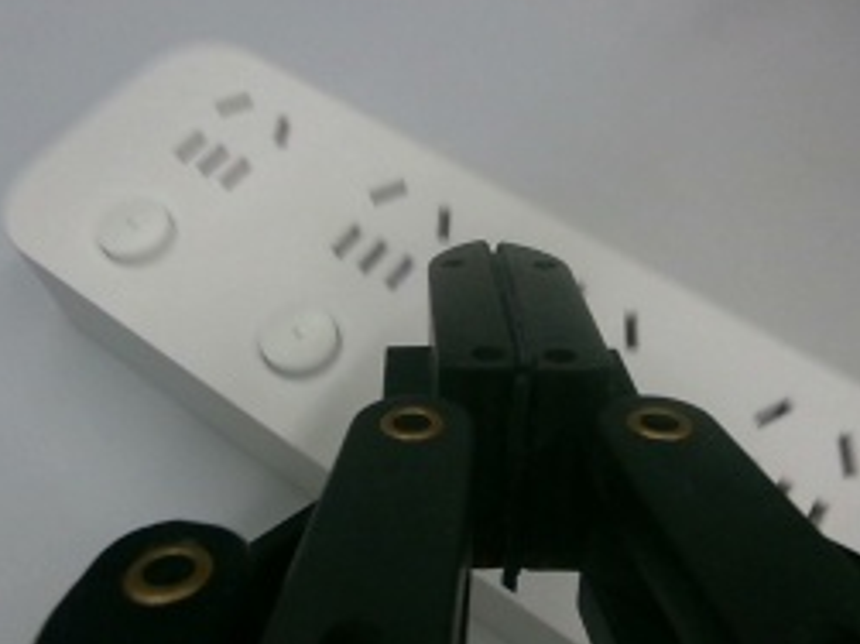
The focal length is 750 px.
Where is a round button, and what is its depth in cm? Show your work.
Pixel: (299, 344)
Opposite edges: (266, 357), (336, 329)
Span in the image = √((336 − 266)² + (357 − 329)²) = 75 px
Physical span ≈ 1.4 cm
Depth = focal length × physical span ÷ span in the image = 750 × 1.4 ÷ 75 = 14.0 cm
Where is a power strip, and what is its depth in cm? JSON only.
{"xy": [214, 203], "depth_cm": 15.1}
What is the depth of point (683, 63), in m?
0.21
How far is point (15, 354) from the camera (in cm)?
16.9
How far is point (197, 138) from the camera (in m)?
0.16
